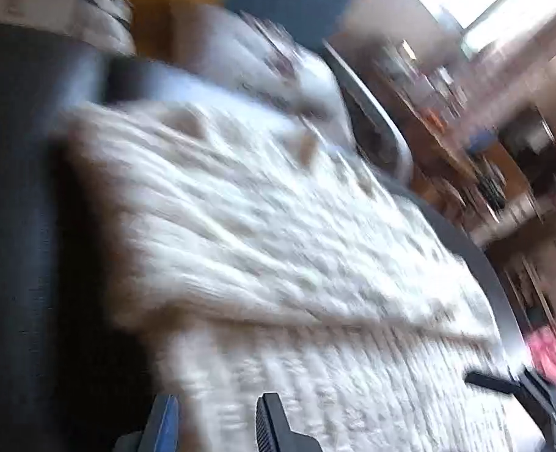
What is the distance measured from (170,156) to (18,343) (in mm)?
122

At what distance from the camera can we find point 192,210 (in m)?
0.18

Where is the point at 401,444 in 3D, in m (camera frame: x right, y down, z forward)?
(0.084, 0.131, 0.199)

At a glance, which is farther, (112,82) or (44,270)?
(112,82)

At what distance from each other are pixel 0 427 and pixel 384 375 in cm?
21.8

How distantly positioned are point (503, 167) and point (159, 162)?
238.8 centimetres

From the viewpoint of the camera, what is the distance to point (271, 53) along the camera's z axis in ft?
2.63

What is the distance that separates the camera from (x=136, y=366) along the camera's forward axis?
145mm

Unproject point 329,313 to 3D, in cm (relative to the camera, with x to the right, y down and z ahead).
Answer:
(3.0, 4.8, 20.5)

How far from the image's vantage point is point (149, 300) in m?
0.13

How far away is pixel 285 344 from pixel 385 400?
86 mm

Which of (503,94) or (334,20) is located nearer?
(334,20)

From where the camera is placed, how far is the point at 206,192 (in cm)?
19.7

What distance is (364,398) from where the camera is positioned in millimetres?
200

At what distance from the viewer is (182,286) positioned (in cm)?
13.9

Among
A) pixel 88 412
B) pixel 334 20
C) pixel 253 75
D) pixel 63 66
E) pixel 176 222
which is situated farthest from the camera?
pixel 334 20

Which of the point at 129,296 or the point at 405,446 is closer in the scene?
the point at 129,296

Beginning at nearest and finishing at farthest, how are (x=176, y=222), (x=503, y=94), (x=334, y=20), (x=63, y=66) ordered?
(x=176, y=222)
(x=63, y=66)
(x=334, y=20)
(x=503, y=94)

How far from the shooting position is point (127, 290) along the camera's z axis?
134mm

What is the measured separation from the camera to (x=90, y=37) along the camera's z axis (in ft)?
1.69

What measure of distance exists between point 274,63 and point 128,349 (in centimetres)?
77.7

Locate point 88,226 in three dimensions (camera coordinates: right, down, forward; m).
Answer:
(-0.096, -0.002, 0.176)

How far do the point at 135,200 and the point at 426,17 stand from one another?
171.5cm
